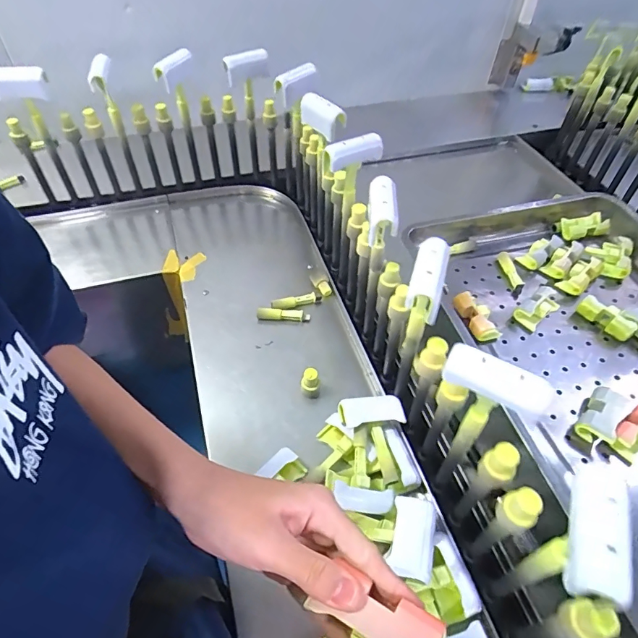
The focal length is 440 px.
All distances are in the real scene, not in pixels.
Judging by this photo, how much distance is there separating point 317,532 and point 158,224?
2.406 feet

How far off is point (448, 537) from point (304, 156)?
56.9 centimetres

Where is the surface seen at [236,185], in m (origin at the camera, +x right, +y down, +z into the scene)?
(-0.166, -0.268, 0.878)

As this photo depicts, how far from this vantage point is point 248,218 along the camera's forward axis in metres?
0.883

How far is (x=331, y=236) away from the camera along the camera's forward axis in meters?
0.696

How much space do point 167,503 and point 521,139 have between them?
3.588 feet

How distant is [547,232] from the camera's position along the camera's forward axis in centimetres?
76.4

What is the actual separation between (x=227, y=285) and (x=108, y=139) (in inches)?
12.60

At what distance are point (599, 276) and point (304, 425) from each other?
510mm

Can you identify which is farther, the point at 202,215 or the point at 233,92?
the point at 202,215

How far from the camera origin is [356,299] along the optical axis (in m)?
0.654

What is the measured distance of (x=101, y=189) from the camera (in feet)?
2.609

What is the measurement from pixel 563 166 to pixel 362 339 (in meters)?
0.762

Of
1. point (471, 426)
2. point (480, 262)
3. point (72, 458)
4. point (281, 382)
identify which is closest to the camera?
point (72, 458)

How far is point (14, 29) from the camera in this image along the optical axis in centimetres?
76.0

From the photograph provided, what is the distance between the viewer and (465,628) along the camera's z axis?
407 mm

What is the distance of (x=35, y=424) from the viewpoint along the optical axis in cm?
22.4

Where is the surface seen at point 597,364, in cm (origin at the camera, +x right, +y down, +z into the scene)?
(37.3, 6.1, 58.7)

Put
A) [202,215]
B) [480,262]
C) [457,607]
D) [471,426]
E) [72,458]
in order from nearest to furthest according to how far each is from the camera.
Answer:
[72,458]
[471,426]
[457,607]
[480,262]
[202,215]

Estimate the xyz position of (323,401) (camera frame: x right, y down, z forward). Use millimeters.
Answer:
(6, 110, 582)

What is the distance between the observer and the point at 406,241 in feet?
2.191

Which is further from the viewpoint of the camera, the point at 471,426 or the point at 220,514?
the point at 471,426

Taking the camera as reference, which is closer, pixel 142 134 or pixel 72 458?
pixel 72 458
